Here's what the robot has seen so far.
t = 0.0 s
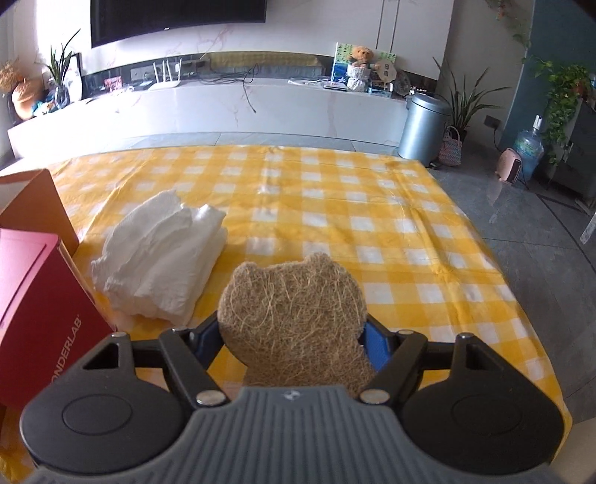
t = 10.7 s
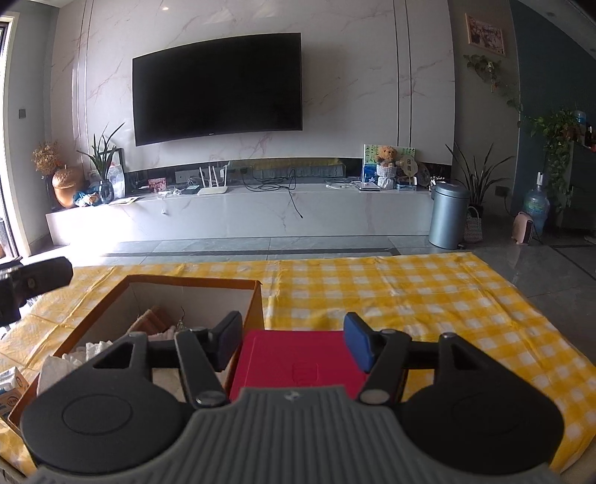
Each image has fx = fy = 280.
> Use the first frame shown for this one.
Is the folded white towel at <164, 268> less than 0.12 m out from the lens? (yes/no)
No.
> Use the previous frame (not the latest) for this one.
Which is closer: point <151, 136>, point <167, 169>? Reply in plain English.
The closer one is point <167, 169>.
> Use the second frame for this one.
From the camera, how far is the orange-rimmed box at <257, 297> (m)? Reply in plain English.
Somewhere near 0.34 m.
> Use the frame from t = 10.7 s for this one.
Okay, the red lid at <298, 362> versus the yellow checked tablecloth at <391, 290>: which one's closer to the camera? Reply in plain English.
That's the red lid.
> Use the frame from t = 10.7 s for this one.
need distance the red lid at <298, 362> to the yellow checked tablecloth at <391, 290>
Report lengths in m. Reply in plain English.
Approximately 0.34 m.
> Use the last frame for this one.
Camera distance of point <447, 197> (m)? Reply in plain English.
Maybe 1.48 m.
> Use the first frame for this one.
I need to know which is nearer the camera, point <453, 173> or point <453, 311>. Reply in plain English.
I'd say point <453, 311>.
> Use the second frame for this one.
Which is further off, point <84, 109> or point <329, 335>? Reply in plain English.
It's point <84, 109>.
